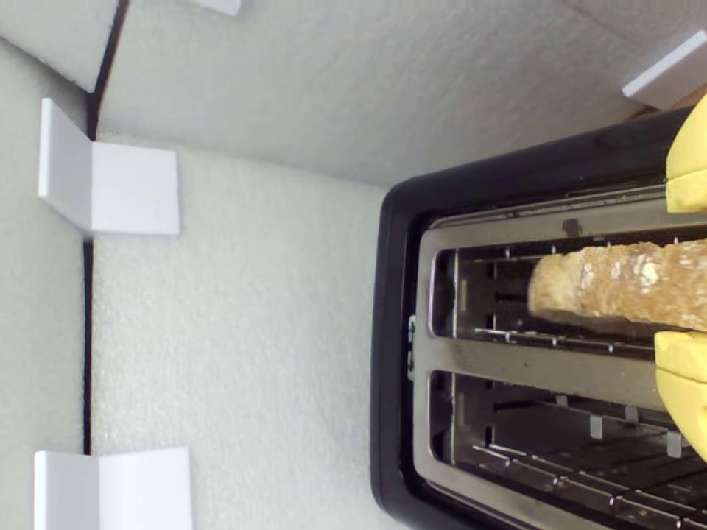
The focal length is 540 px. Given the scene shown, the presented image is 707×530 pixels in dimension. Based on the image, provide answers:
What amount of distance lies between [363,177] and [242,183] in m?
0.14

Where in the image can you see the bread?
(661, 287)

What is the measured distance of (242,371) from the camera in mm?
430

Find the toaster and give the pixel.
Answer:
[396,332]

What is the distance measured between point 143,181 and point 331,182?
189 mm

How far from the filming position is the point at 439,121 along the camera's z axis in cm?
51.1

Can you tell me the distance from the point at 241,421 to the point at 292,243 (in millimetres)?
170

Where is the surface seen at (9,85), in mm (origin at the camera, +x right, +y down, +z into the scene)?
(-235, -122, 385)

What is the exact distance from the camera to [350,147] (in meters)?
0.53

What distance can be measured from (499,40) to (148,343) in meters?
0.35

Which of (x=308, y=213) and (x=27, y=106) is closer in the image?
(x=27, y=106)

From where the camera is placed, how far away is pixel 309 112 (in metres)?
0.47

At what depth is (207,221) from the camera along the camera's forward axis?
1.525 feet

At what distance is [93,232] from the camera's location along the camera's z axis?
405mm

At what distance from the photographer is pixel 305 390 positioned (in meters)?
0.46

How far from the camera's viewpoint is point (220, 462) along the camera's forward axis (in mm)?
394

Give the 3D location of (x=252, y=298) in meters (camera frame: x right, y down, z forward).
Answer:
(-0.085, 0.028, 0.463)

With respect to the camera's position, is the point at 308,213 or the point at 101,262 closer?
the point at 101,262

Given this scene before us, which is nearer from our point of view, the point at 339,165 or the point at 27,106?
the point at 27,106
